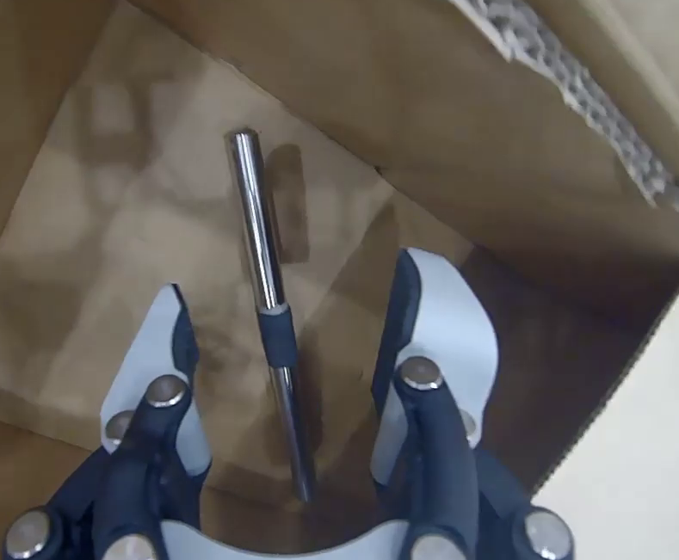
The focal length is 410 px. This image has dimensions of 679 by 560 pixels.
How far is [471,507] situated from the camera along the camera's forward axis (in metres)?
0.069

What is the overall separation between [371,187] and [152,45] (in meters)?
0.129

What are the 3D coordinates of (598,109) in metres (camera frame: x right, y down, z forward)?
(0.050, -0.032, 0.081)

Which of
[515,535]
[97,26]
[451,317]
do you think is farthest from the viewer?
[97,26]

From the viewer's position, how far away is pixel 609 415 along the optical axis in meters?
0.122

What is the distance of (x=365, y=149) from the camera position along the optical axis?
198 mm

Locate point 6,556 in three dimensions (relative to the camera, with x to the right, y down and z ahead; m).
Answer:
(-0.054, 0.046, 0.063)

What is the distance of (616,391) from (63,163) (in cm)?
23.2

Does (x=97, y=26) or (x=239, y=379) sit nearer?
(x=97, y=26)

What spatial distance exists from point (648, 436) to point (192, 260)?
0.198 meters

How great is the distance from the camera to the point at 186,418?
84 millimetres

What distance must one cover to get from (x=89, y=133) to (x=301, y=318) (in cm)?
14.6

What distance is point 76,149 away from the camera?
0.182 m

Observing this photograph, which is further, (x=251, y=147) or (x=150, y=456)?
(x=251, y=147)

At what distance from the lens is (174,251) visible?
210mm

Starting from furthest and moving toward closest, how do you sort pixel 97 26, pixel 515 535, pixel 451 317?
pixel 97 26 > pixel 451 317 > pixel 515 535

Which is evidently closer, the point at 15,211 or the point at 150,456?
the point at 150,456

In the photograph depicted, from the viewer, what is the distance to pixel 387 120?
5.77 inches

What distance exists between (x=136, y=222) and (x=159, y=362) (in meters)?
0.131

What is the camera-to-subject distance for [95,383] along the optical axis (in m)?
0.219

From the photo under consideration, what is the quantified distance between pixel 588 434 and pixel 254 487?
8.24 inches

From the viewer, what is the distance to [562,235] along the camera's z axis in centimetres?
15.1

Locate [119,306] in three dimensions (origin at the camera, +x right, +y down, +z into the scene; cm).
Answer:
(-11.6, 1.7, 21.0)
